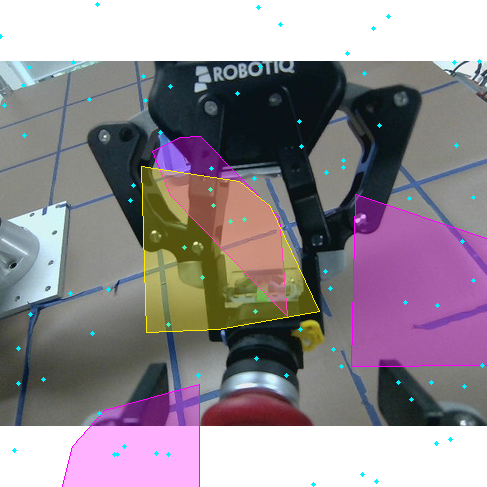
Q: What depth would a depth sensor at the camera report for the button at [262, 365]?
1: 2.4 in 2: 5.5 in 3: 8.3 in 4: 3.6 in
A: 2
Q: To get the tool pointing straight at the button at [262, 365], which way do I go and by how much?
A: left by 0.2 in, up by 0.5 in
